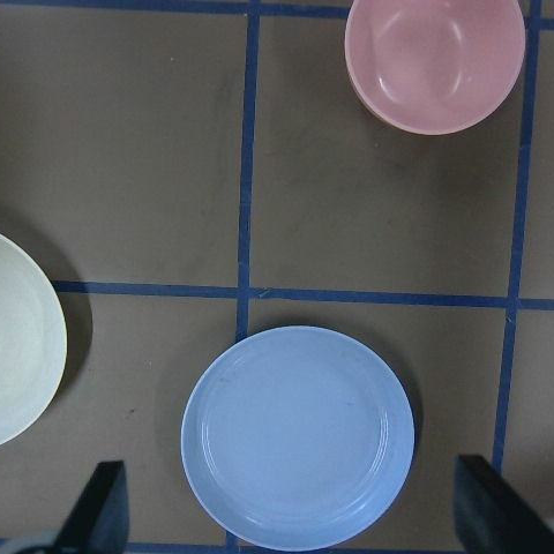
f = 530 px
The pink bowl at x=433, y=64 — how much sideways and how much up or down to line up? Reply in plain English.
The planar move that aligns the end effector with the pink bowl at x=433, y=64 is 14.2 cm to the right and 20.8 cm up.
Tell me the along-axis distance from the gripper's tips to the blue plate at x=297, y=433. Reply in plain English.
The remaining forward travel before the fingers are even with the blue plate at x=297, y=433 is 31.1 cm.
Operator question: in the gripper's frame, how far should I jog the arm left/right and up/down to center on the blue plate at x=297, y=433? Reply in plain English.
To line the gripper up with the blue plate at x=297, y=433 in its own frame, it should move 3.2 cm to the right and 11.2 cm down.
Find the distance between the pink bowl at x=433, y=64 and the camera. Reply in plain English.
The pink bowl at x=433, y=64 has a depth from the camera of 44.3 cm.
